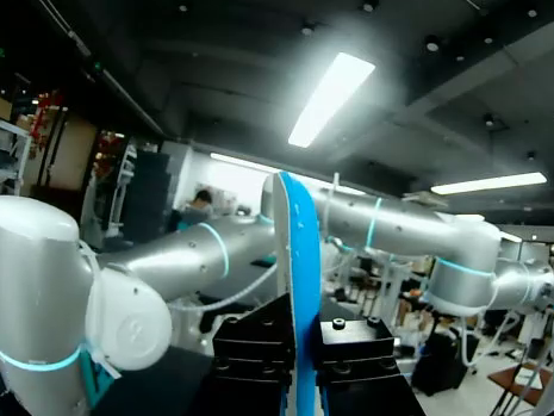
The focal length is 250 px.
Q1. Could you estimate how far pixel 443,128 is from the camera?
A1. 93.6 in

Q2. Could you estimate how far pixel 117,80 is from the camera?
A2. 104.5 in

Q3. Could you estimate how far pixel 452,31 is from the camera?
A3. 50.5 in

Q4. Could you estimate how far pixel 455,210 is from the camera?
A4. 188.0 in

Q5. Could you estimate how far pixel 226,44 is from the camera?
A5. 93.5 in

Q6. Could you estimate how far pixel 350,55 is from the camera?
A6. 58.7 in

